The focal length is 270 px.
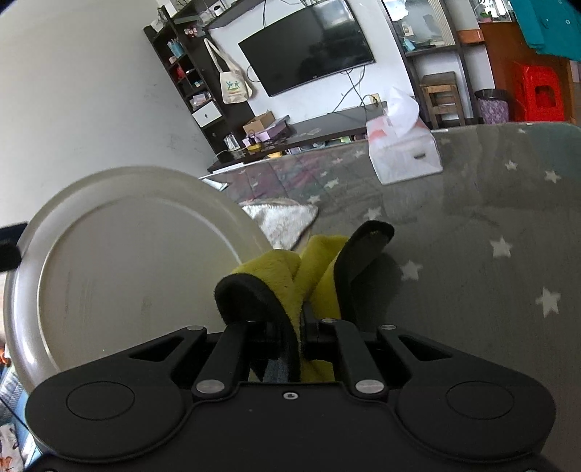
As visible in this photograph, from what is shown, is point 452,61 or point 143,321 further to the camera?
point 452,61

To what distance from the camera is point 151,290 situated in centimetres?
13.6

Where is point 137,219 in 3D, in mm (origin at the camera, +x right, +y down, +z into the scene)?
(-91, -12, 140)

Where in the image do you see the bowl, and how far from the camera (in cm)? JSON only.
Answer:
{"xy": [127, 261], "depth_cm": 13.2}

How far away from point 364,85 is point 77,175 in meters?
2.347

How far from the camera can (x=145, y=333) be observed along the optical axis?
12.7 cm

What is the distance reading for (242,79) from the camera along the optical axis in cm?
217.4

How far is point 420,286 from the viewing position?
0.661 feet

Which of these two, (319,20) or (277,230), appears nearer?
(277,230)

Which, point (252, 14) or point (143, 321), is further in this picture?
point (252, 14)

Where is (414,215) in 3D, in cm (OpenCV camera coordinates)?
(13.0, -2.6, 26.7)

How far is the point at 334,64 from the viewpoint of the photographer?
180.8cm

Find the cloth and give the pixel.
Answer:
(287, 269)

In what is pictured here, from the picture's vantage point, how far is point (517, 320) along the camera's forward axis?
13.5 cm

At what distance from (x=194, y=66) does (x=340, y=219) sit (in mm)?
2418

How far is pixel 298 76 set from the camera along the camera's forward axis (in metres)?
2.004

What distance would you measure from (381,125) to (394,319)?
0.845ft

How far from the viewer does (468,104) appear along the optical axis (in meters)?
1.408

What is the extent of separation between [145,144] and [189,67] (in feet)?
2.748
